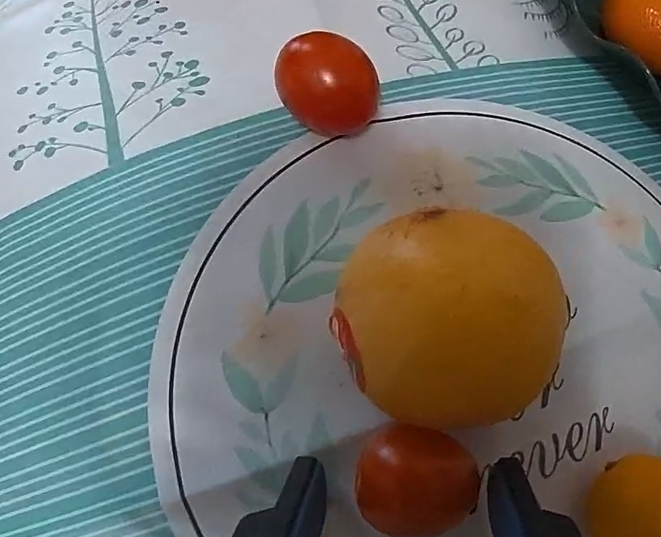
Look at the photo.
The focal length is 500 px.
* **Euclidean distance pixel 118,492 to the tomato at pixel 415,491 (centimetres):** 8.2
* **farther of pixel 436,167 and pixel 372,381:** pixel 436,167
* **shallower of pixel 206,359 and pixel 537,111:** pixel 206,359
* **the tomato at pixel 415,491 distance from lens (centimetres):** 10.1
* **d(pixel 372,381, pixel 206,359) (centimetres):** 5.5
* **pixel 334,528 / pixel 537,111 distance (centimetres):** 15.8
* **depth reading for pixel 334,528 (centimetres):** 11.7
